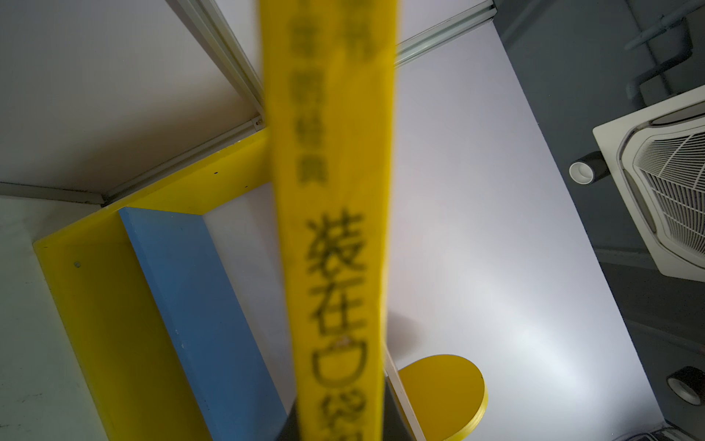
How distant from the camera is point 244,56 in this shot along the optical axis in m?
0.343

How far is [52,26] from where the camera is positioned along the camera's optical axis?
0.770 feet

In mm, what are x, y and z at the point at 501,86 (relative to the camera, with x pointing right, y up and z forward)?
(366, 288, 584)

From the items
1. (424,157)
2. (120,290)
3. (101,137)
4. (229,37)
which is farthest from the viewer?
(424,157)

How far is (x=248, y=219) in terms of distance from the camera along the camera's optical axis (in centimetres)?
56.9

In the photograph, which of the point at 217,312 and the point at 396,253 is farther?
the point at 396,253

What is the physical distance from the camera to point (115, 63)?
0.295m

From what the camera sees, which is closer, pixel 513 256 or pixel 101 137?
pixel 101 137

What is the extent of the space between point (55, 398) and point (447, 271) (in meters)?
0.677

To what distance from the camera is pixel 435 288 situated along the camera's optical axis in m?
0.585

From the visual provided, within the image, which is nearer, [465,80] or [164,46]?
[164,46]

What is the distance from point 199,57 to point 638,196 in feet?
7.444

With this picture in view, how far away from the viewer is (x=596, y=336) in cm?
59.2

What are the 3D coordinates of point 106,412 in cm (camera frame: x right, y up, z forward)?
(-34.6, -26.3, 35.7)

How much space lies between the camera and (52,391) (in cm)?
31.8

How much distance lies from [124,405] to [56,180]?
0.371 m

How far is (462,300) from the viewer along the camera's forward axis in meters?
0.586

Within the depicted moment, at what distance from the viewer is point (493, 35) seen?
0.583m

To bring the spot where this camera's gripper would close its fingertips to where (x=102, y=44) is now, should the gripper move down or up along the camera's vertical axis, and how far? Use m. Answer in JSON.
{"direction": "up", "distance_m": 0.227}

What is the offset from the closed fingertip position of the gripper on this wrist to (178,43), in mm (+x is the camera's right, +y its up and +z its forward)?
(-208, 253, 214)

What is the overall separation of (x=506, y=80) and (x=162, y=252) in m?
0.786

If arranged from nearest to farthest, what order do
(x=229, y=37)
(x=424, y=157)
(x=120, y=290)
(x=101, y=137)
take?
(x=229, y=37) < (x=101, y=137) < (x=120, y=290) < (x=424, y=157)

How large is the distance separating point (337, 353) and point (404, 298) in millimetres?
571

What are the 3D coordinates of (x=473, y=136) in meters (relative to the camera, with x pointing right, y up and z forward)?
(0.301, 0.179, 0.584)

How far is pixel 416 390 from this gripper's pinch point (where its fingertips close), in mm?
449

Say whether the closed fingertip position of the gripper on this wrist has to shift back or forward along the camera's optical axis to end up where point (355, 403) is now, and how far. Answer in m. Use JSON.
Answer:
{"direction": "back", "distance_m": 0.040}

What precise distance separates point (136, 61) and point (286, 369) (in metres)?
0.583
